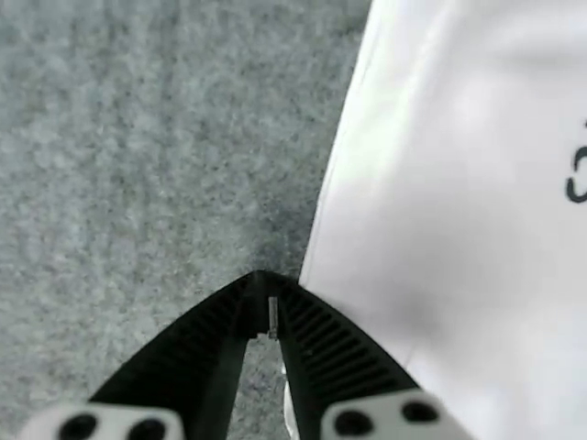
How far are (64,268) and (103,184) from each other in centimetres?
3.0

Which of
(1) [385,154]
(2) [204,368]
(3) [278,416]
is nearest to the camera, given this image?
(2) [204,368]

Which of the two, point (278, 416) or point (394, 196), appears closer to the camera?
point (394, 196)

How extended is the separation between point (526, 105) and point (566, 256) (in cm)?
4.4

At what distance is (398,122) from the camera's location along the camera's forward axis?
0.345ft

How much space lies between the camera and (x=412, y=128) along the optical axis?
106mm

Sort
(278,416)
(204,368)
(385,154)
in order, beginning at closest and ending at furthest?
(204,368) < (385,154) < (278,416)

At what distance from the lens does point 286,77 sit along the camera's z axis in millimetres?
104

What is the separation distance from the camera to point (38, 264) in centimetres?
12.3

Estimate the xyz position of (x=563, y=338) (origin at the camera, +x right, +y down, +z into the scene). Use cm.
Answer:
(8.3, 3.6, 12.3)

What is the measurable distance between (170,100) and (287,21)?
3.5 centimetres

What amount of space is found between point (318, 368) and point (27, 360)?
4.08 inches

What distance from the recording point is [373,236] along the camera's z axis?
11.7 cm

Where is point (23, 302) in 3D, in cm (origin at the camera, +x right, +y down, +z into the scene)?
(-7.9, 2.7, 12.8)

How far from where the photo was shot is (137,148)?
4.36 inches

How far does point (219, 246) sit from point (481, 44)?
0.084 m

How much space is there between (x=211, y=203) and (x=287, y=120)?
3.1 cm

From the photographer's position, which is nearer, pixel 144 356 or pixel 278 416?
pixel 144 356

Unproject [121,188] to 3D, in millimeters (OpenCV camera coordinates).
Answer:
(-44, -8, 115)

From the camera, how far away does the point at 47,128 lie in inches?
4.30

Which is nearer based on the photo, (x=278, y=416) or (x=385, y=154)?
(x=385, y=154)

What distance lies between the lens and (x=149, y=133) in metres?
0.109

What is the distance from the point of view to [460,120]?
0.344 ft
